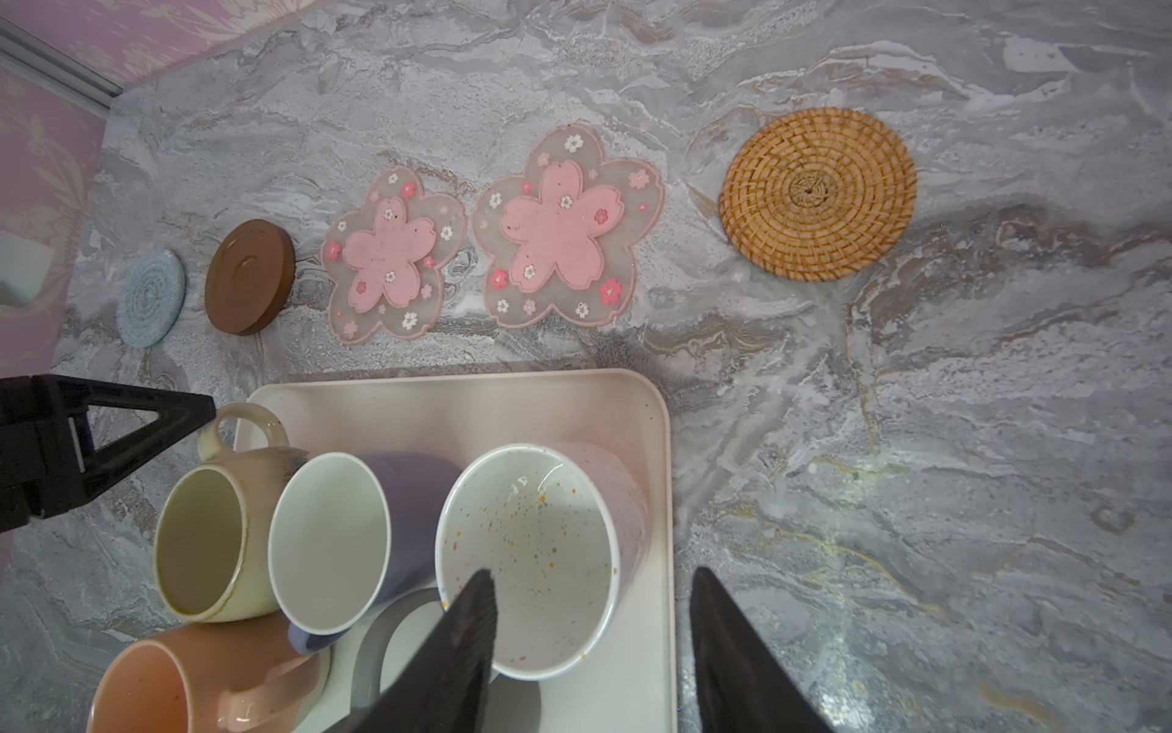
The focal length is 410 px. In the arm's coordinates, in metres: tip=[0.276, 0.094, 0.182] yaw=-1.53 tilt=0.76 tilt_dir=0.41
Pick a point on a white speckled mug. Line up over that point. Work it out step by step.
White speckled mug: at (543, 517)
Spot straight below the gripper: (670, 512)
Offset right in the picture ≈ -0.082 m
Offset up in the picture ≈ -0.006 m
Picture right, in the arm's axes = (cos(yaw), sin(yaw)) = (cos(-1.53), sin(-1.53)) = (0.041, -0.999)
Picture up, in the arm's axes = (-sin(yaw), cos(yaw)) = (0.999, 0.041)
Move = offset right × picture right + offset up × picture up = -0.082 × (0.041, -0.999) + (-0.006) × (0.999, 0.041) = (-0.009, 0.082) m
New position = tip + move = (0.276, 0.094) + (-0.009, 0.082) = (0.267, 0.176) m
Distance to move = √((-0.009)² + 0.082²) = 0.082 m
Lined up before moving (within 0.02 m)? 0.082 ≥ 0.02, so no
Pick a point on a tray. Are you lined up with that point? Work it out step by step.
Tray: at (441, 416)
Spot straight below the gripper: (670, 512)
Offset right in the picture ≈ -0.170 m
Offset up in the picture ≈ 0.059 m
Picture right, in the arm's axes = (cos(yaw), sin(yaw)) = (cos(-1.53), sin(-1.53)) = (0.041, -0.999)
Picture up, in the arm's axes = (-sin(yaw), cos(yaw)) = (0.999, 0.041)
Move = offset right × picture right + offset up × picture up = -0.170 × (0.041, -0.999) + 0.059 × (0.999, 0.041) = (0.052, 0.172) m
New position = tip + move = (0.276, 0.094) + (0.052, 0.172) = (0.328, 0.266) m
Distance to move = √(0.052² + 0.172²) = 0.180 m
Lined up (within 0.02 m)? 0.180 ≥ 0.02, so no
